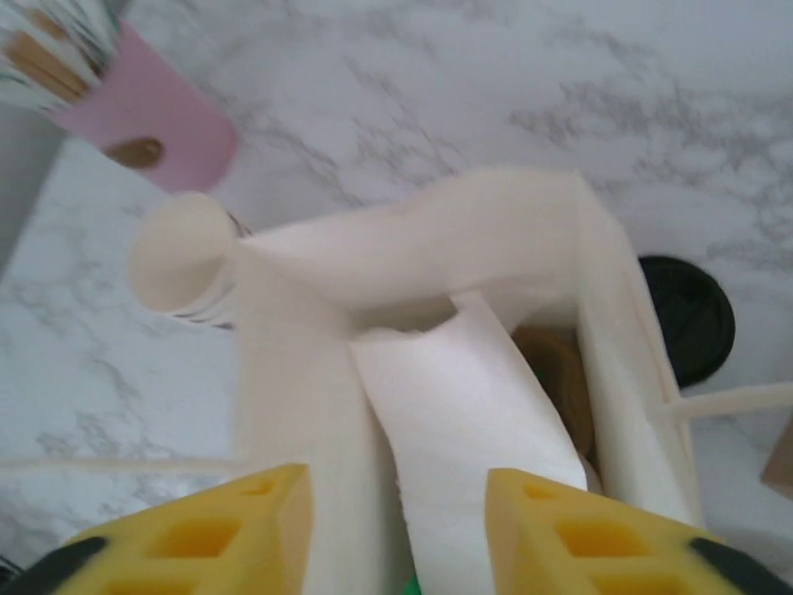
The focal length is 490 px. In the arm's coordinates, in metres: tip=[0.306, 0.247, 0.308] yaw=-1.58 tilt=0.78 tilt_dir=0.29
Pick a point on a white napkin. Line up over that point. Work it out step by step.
White napkin: pixel (493, 405)
Where the gripper would land: (514, 464)
Offset right in the picture ≈ 0.008 m, after correcting for the viewing angle (in raw pixels, the point is left of the landing spot)
Offset up in the picture ≈ 0.026 m
Picture right, in the arm's axes = (cos(yaw), sin(yaw)) = (cos(-1.58), sin(-1.58)) = (-0.009, -1.000)
Picture up, in the arm's axes = (-sin(yaw), cos(yaw)) = (1.000, -0.009)
Move = offset right × picture right + offset up × picture up = 0.008 × (-0.009, -1.000) + 0.026 × (1.000, -0.009) = (0.026, -0.008) m
New position = tip + move = (0.306, 0.247) + (0.026, -0.008) = (0.332, 0.239) m
Distance to move = √(0.026² + (-0.008)²) = 0.027 m
Already lined up (within 0.02 m)? 0.027 ≥ 0.02, so no
